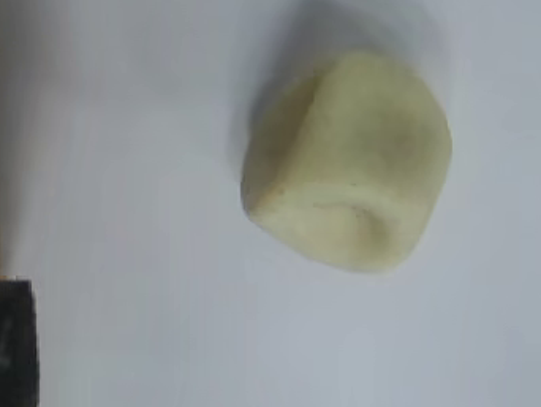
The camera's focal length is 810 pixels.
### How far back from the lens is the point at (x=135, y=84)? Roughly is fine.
about 10 inches

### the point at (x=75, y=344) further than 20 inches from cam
no

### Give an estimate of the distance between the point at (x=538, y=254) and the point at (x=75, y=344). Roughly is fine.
about 6 inches

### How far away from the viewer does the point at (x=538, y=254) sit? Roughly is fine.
about 9 inches

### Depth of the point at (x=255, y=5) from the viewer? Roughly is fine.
about 9 inches

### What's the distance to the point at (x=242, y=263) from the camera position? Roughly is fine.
about 10 inches

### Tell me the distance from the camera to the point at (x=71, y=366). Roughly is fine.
about 11 inches

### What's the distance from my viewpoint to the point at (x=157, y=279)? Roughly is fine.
about 10 inches

